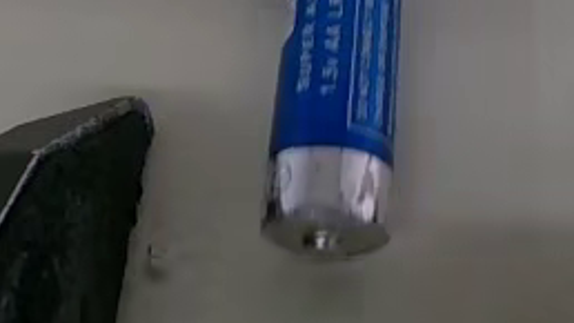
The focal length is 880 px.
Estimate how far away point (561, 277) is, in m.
0.096
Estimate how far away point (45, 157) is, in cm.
7.3
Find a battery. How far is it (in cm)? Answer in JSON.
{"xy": [337, 87], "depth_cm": 9.1}
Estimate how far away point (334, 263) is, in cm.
9.7
